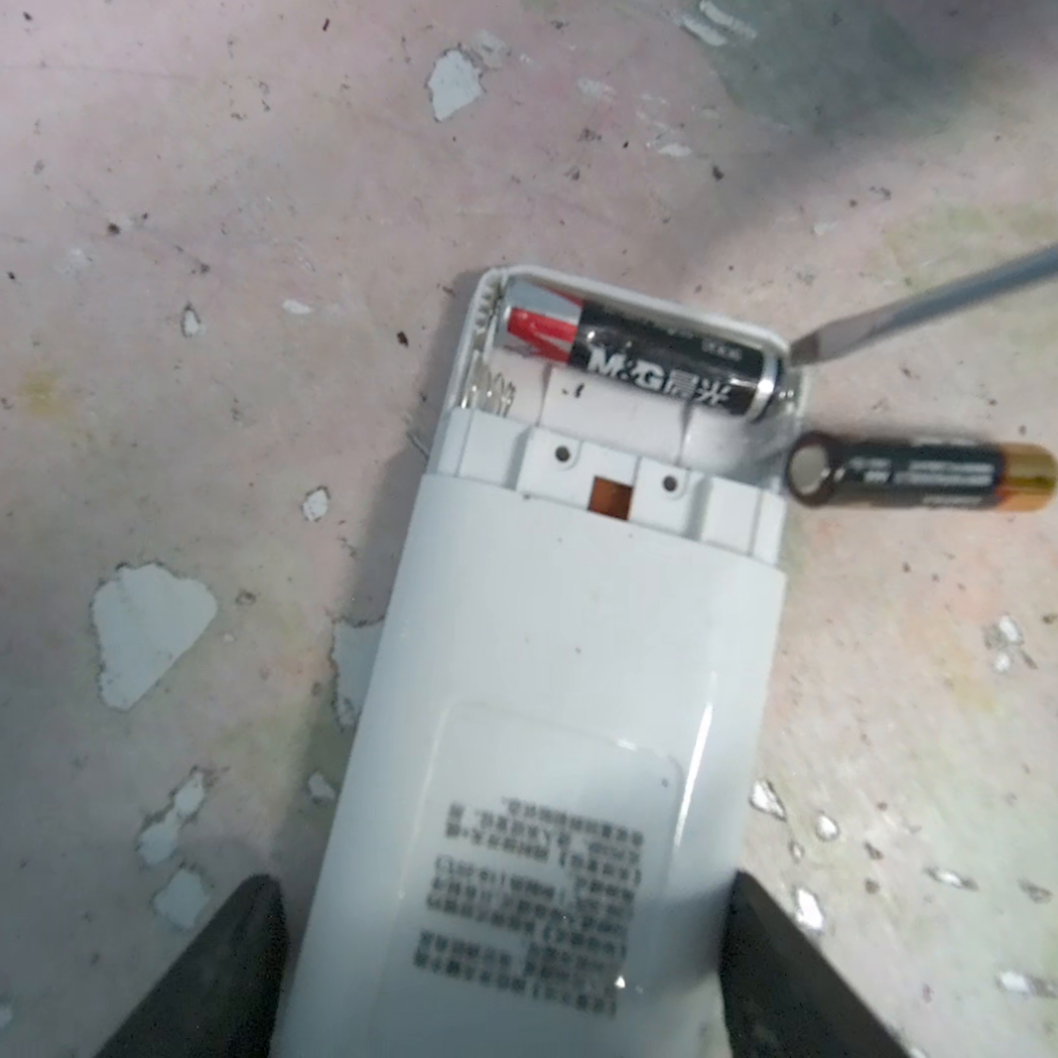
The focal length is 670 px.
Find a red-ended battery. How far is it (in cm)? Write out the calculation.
Location: (673, 360)
Edge pixels: (499, 311), (777, 389)
Span in pixels = √((777 - 499)² + (389 - 311)²) = 289 px
Actual span ≈ 4.0 cm
Distance = focal length × actual span / span in pixels = 670 × 4.0 / 289 = 9.3 cm
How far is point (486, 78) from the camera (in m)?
0.110
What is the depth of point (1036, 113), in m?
0.111
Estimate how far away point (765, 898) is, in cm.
8.5
